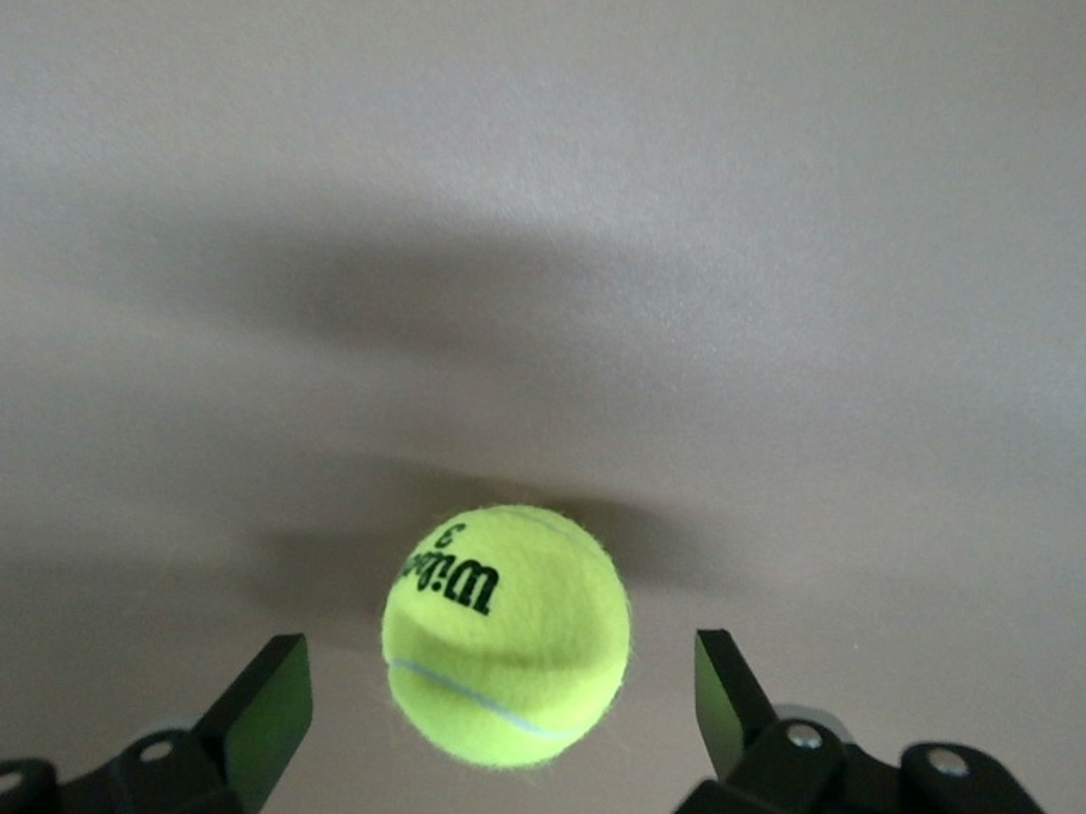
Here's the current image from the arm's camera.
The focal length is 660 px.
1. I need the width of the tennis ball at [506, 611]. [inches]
I'd estimate 2.5 inches.
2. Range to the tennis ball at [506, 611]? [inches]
I'd say 6.1 inches.
